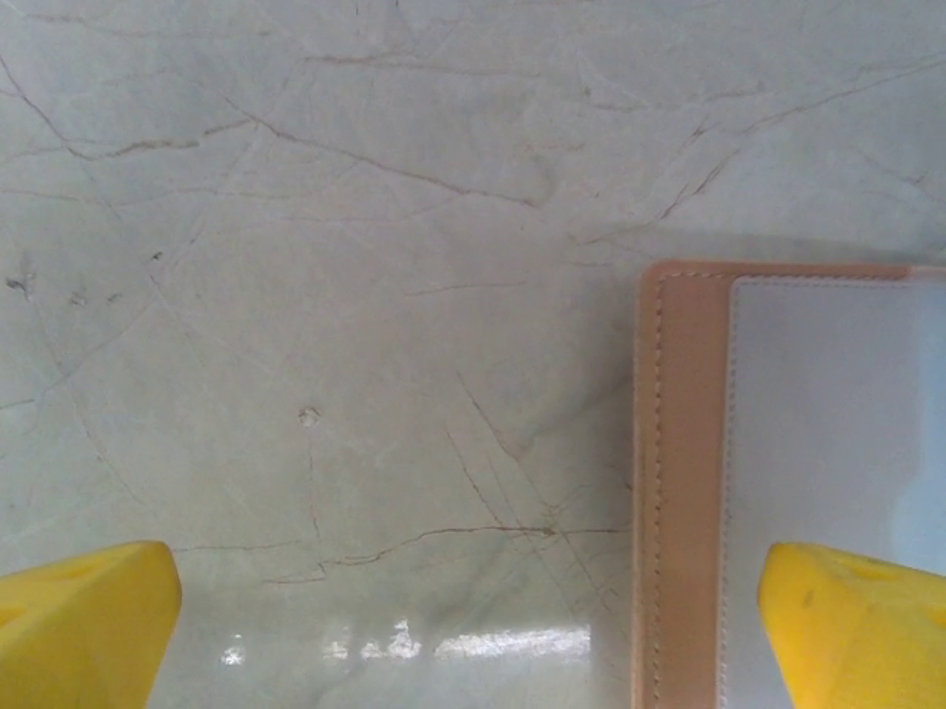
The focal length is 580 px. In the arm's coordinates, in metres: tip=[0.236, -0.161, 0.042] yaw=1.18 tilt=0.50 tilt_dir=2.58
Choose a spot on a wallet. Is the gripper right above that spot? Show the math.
Wallet: at (790, 380)
Going straight down, the gripper lands at: (456, 532)
Offset right in the image ≈ 0.071 m
Offset up in the image ≈ 0.030 m
Image right, in the arm's axes = (cos(yaw), sin(yaw)) = (cos(1.18), sin(1.18)) = (0.381, 0.925)
Image up, in the arm's axes = (-sin(yaw), cos(yaw)) = (-0.925, 0.381)
Move = offset right × image right + offset up × image up = 0.071 × (0.381, 0.925) + 0.030 × (-0.925, 0.381) = (-0.001, 0.077) m
Goal = tip + move = (0.236, -0.161) + (-0.001, 0.077) = (0.235, -0.084) m
Length of the move = √((-0.001)² + 0.077²) = 0.077 m
Lined up (within 0.02 m)? 0.077 ≥ 0.02, so no
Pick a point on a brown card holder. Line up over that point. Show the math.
Brown card holder: at (685, 294)
Going straight down, the gripper lands at: (456, 532)
Offset right in the image ≈ 0.047 m
Offset up in the image ≈ 0.049 m
Image right, in the arm's axes = (cos(yaw), sin(yaw)) = (cos(1.18), sin(1.18)) = (0.381, 0.925)
Image up, in the arm's axes = (-sin(yaw), cos(yaw)) = (-0.925, 0.381)
Move = offset right × image right + offset up × image up = 0.047 × (0.381, 0.925) + 0.049 × (-0.925, 0.381) = (-0.027, 0.062) m
Goal = tip + move = (0.236, -0.161) + (-0.027, 0.062) = (0.209, -0.099) m
Length of the move = √((-0.027)² + 0.062²) = 0.068 m
Lined up before the move (within 0.02 m)? 0.068 ≥ 0.02, so no
